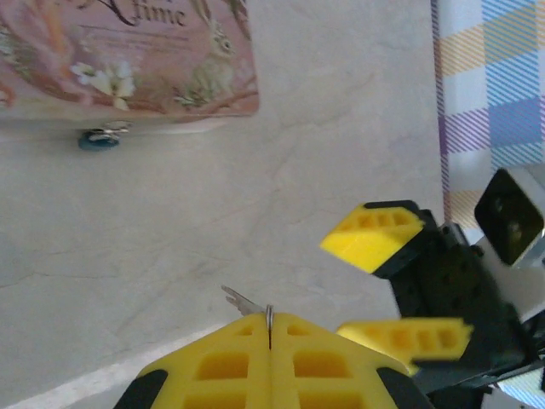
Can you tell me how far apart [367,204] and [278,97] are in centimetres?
24.5

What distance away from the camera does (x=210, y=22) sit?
262mm

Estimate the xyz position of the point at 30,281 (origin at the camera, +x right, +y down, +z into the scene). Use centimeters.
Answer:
(-18.3, 5.9, 25.6)

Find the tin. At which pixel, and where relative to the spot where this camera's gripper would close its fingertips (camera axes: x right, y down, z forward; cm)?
[128, 51], offset (-9.5, -13.9, 13.0)

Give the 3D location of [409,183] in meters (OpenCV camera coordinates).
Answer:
(0.268, -0.042, 0.632)

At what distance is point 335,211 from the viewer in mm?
491

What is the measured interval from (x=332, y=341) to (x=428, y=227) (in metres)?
0.169

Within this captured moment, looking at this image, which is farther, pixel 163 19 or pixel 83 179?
pixel 83 179

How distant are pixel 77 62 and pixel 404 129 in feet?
1.863

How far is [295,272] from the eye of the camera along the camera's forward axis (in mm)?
438

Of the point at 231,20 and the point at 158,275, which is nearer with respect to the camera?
the point at 231,20

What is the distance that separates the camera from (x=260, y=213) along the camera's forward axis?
401 millimetres

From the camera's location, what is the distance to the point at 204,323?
35.1cm

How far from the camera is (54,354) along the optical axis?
0.869ft

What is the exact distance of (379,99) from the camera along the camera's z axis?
1.878ft

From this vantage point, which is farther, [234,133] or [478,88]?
[478,88]

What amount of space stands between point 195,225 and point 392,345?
0.762 feet

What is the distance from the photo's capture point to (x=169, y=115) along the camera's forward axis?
0.240 m

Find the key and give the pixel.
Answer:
(241, 300)
